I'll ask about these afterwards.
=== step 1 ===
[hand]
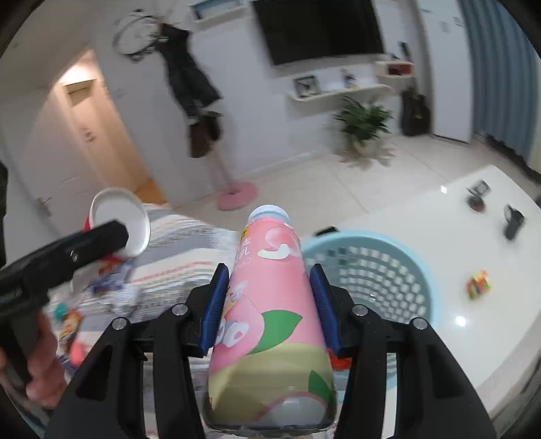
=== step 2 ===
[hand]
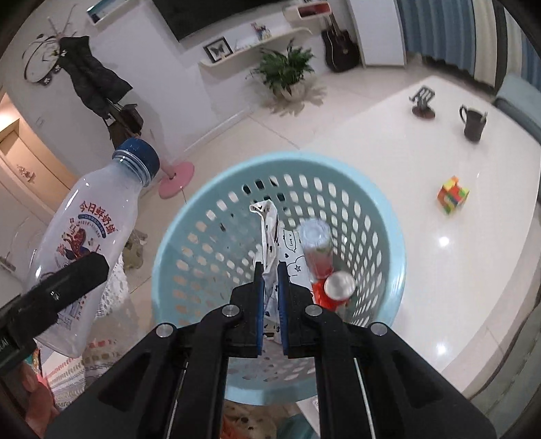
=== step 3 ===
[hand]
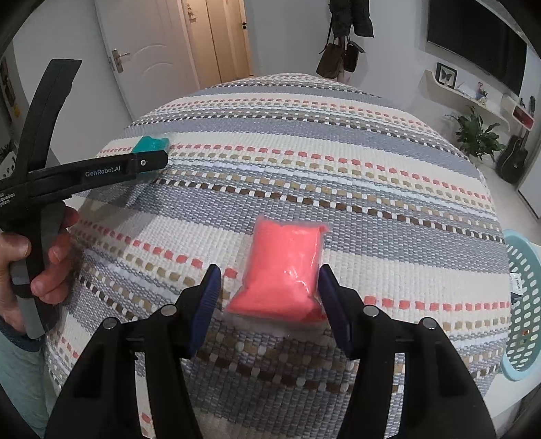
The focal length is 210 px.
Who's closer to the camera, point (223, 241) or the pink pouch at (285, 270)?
The pink pouch at (285, 270)

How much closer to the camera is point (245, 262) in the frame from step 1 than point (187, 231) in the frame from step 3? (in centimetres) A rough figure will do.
5cm

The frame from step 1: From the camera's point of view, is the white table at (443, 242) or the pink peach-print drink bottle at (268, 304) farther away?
The white table

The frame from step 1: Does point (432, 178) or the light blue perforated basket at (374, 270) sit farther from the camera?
Point (432, 178)

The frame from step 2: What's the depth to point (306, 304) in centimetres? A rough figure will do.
8cm

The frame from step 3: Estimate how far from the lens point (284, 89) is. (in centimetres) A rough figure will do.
29cm

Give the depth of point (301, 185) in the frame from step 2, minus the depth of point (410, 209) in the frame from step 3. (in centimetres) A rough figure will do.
12cm

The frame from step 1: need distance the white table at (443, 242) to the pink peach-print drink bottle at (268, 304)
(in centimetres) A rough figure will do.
69cm

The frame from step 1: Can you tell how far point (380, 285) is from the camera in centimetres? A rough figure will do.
36cm

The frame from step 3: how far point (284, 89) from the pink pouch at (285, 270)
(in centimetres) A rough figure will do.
30cm

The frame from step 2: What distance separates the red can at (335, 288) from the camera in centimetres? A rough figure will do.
32cm

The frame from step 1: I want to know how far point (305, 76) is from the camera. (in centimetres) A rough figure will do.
141cm

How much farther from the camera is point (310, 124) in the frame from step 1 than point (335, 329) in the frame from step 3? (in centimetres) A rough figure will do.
160cm

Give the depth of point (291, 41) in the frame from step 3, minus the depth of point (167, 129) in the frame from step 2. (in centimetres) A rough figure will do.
-30cm

